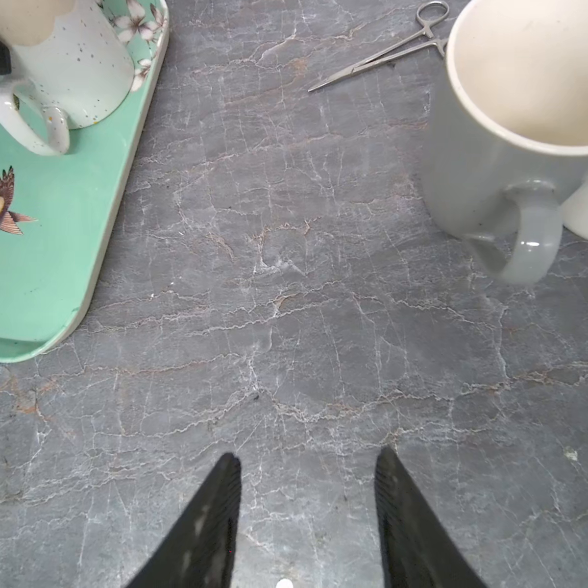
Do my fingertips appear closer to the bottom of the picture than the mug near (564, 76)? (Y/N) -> Y
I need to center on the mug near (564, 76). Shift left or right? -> right
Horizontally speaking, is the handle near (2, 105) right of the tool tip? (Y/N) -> N
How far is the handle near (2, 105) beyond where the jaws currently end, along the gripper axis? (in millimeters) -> 185 millimeters
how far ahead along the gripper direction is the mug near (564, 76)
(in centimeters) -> 11.9 centimeters
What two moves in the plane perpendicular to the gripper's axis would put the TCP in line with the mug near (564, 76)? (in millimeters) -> right by 125 millimeters; up by 98 millimeters
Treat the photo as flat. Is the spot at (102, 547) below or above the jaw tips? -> below
